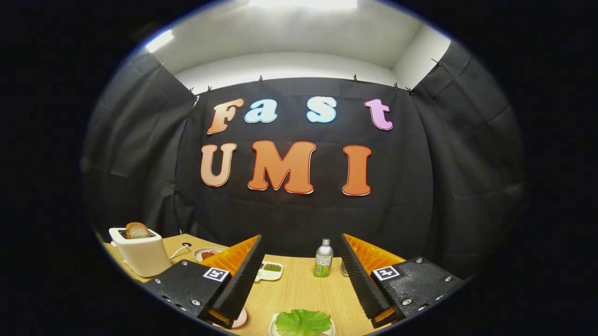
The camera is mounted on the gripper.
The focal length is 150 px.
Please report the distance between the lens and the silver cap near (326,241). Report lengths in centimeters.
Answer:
49.8
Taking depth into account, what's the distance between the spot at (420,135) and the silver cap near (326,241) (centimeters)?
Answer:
109.6
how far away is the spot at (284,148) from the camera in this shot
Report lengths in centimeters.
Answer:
93.8
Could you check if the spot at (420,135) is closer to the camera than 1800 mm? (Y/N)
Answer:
Y
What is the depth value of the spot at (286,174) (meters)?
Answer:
0.891
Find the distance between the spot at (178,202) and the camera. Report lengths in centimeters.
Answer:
92.6
